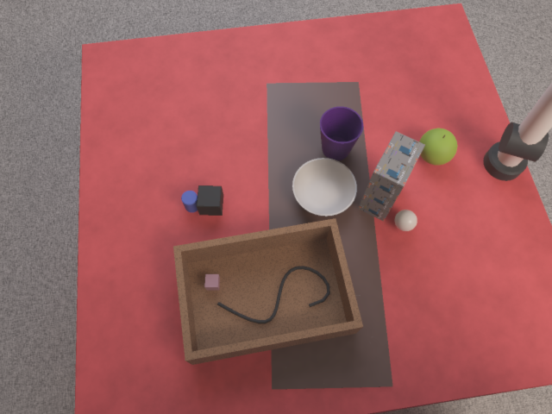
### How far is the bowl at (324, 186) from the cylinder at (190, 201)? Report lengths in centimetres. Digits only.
27.6

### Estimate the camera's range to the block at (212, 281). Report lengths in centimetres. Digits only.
87.0

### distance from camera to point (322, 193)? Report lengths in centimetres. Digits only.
96.7

